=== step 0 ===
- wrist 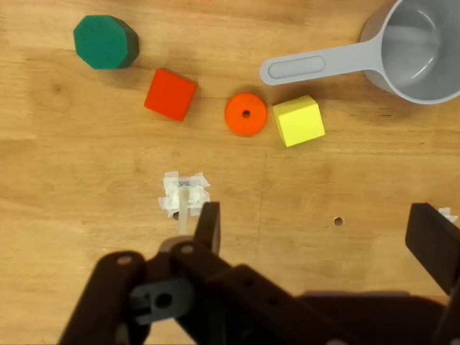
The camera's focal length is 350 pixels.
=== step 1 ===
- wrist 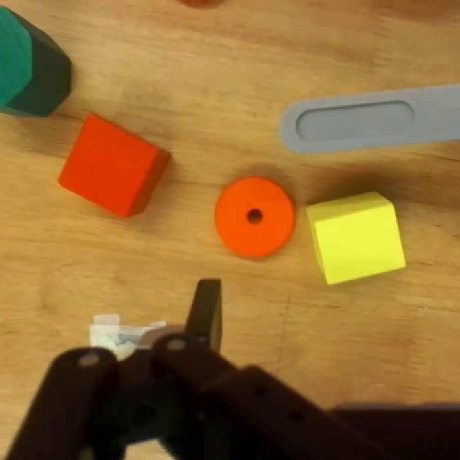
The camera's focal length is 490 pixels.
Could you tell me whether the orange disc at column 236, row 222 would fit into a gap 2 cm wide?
No.

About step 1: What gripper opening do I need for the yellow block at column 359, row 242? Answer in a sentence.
The span of the yellow block at column 359, row 242 from edge to edge is 3.6 cm.

